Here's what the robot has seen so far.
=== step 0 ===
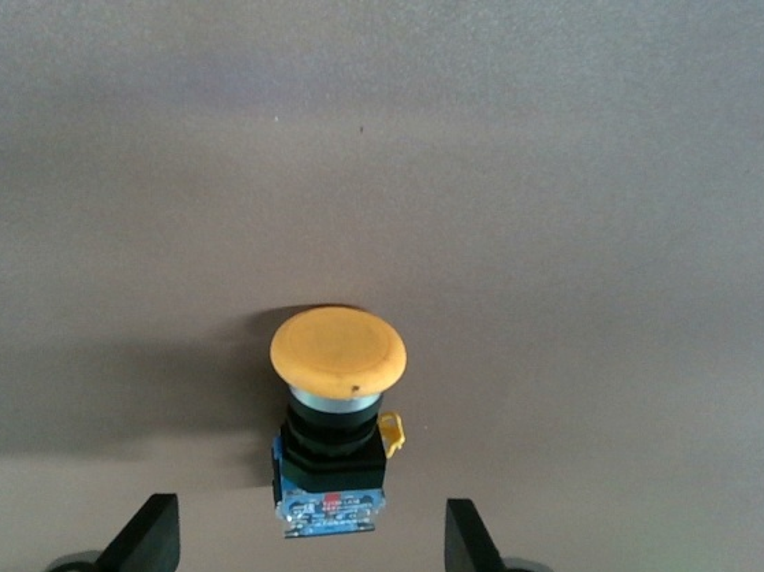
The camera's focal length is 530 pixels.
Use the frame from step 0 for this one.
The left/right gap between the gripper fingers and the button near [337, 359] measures 0.3 inches right.
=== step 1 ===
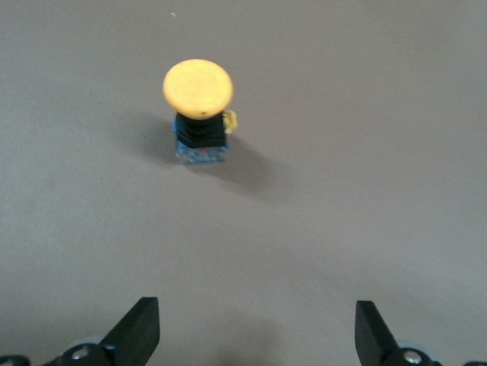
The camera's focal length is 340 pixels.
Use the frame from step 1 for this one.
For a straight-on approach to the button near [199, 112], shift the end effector 1.3 inches left and 4.1 inches up.
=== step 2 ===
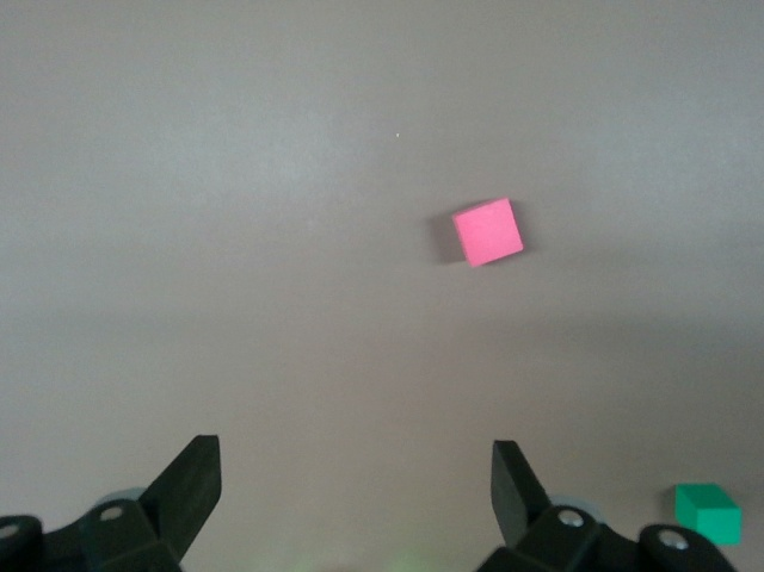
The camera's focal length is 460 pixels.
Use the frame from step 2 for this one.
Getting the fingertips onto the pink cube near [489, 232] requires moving 4.8 inches right, 3.8 inches up and 13.7 inches forward.
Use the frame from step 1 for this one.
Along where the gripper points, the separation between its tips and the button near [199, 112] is 1.0 inches.
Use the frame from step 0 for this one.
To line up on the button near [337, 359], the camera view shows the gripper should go up.
